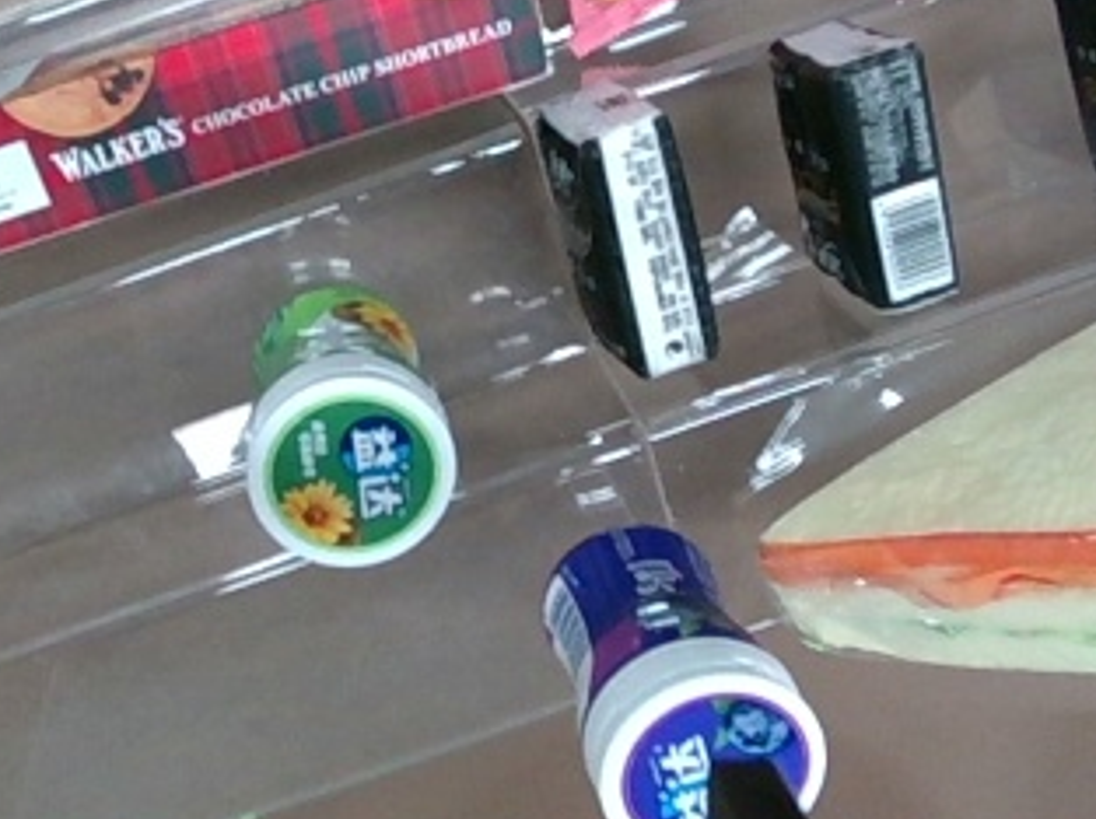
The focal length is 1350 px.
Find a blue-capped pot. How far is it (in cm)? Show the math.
Position in the image: (681, 708)
Endpoints: (582, 740), (751, 640)
Apparent span = sqrt((751 - 582)^2 + (740 - 640)^2) = 196 px
True span ≈ 4.7 cm
Depth = focal length * true span / apparent span = 1350 * 4.7 / 196 = 32.4 cm
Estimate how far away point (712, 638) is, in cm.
32.5
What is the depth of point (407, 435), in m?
0.34
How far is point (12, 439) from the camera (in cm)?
48.5
